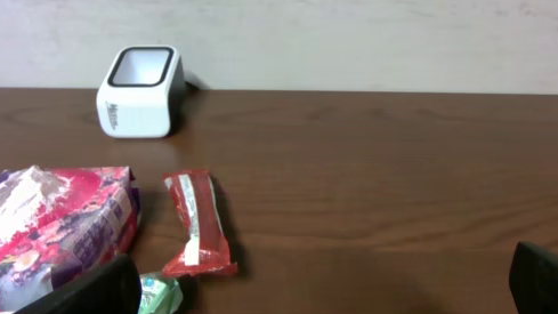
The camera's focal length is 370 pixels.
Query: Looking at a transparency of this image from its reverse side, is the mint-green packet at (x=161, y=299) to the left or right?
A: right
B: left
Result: A: right
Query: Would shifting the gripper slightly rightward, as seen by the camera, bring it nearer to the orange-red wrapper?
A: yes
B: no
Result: B: no
